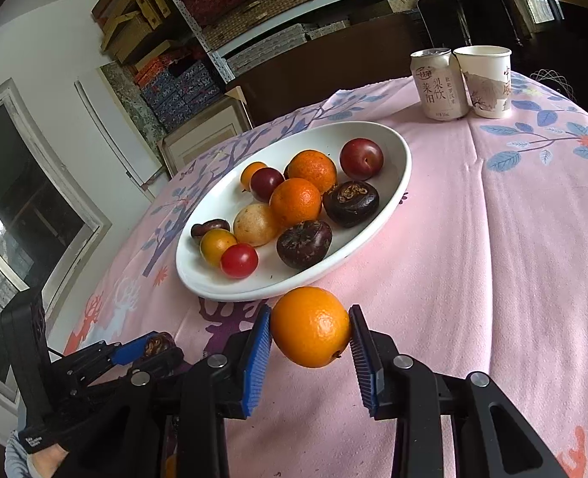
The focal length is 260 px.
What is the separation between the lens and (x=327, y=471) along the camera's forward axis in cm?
9.6

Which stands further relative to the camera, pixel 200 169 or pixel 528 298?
pixel 200 169

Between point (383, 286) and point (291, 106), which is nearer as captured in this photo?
point (383, 286)

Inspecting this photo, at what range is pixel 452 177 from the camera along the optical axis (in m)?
0.195

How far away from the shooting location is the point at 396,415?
0.207 feet

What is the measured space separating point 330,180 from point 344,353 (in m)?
0.151

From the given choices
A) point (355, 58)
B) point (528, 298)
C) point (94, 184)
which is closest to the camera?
point (528, 298)

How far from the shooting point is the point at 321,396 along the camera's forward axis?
0.132m

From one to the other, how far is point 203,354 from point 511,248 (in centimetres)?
24.4

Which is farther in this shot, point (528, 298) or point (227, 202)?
point (227, 202)

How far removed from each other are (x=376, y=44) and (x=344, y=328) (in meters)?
1.092

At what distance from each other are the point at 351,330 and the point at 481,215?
0.135 meters

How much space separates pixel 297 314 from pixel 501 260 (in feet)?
0.429

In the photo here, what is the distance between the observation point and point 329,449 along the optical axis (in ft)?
0.348

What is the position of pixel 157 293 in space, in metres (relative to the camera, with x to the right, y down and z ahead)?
(-0.173, 0.067, 0.295)

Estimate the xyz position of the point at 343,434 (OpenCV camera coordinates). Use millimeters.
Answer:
(25, 104, 109)

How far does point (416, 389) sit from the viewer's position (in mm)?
60

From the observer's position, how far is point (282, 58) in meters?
0.940

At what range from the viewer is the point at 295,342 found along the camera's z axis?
3.93 inches

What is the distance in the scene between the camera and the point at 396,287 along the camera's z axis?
158 mm

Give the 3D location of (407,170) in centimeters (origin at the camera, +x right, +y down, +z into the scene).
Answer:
(8.3, -5.1, 17.5)

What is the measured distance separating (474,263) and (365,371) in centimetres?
11.2

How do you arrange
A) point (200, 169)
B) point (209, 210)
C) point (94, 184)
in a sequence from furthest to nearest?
1. point (94, 184)
2. point (200, 169)
3. point (209, 210)
